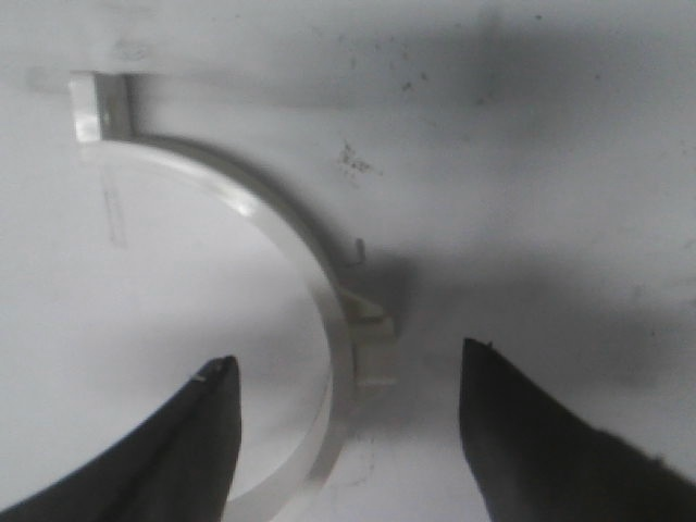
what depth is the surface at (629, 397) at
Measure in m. 0.168 meters
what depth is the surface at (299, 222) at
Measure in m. 0.143 meters
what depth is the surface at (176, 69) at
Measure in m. 0.141 meters
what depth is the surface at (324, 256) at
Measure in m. 0.147 meters
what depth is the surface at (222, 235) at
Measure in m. 0.151 meters
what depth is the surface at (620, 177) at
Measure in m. 0.154 meters
